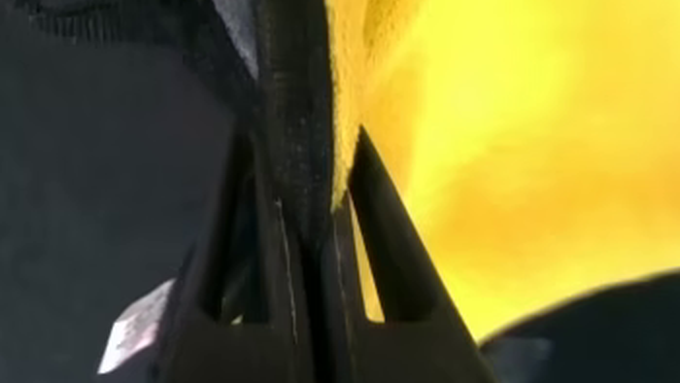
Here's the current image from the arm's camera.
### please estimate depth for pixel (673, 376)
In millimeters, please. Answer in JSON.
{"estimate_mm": 254}

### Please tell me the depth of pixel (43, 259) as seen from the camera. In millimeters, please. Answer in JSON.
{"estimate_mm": 236}

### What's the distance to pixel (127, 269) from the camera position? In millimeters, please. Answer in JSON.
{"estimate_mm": 238}

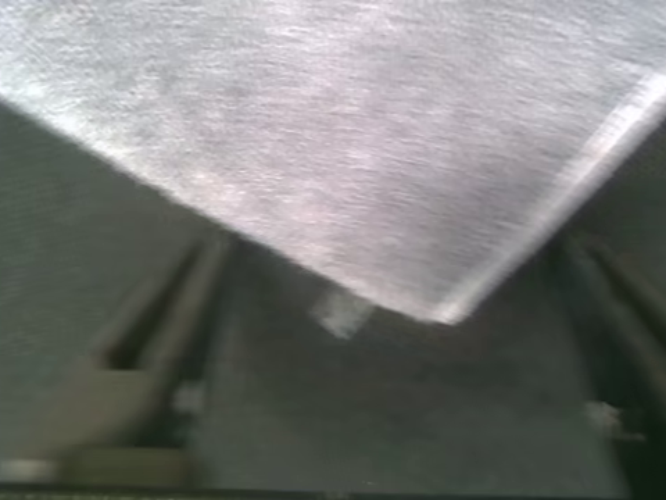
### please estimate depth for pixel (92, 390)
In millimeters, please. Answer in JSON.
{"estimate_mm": 76}

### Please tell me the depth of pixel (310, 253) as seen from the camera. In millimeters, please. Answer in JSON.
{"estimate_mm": 123}

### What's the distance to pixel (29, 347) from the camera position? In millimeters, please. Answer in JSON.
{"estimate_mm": 143}

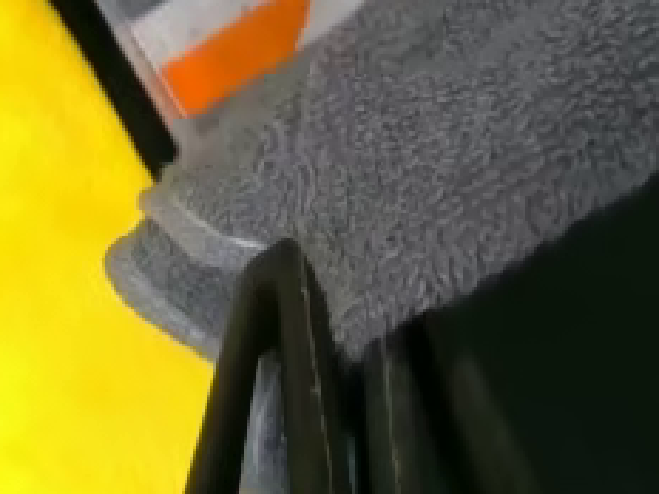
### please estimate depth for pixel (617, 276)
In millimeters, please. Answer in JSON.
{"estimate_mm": 268}

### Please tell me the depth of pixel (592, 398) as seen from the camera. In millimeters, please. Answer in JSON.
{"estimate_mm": 270}

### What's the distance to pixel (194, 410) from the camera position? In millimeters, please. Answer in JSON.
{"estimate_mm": 261}

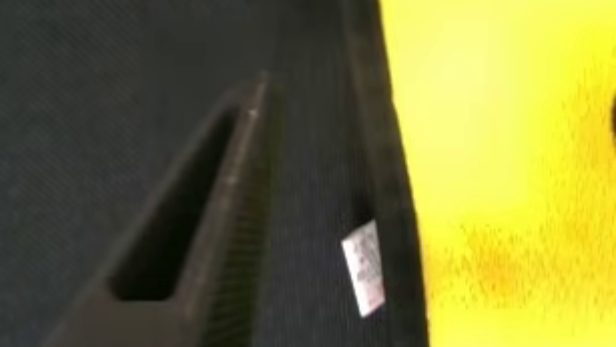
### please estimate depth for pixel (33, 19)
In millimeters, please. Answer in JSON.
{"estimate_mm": 188}

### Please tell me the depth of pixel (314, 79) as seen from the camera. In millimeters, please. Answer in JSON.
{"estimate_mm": 181}

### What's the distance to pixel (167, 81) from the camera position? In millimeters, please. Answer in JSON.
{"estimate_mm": 186}

